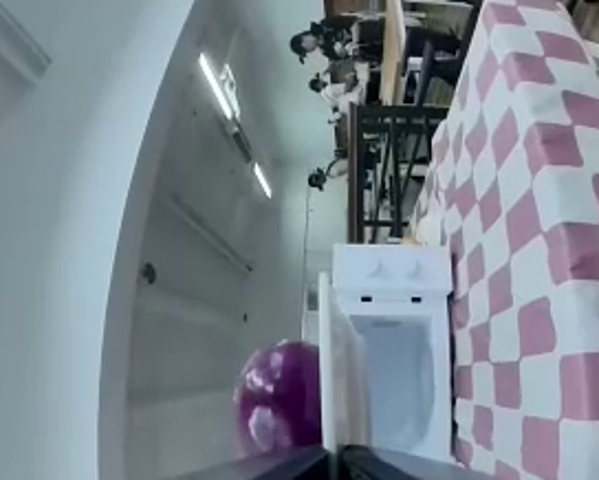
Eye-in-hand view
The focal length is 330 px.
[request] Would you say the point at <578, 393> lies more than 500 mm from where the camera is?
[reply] no
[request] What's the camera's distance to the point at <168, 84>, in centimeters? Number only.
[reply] 204.6
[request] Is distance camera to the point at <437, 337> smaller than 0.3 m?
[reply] no
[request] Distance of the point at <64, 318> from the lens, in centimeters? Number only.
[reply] 155.5
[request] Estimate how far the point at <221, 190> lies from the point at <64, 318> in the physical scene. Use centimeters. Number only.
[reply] 364.5
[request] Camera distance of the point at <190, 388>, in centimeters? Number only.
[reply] 396.5
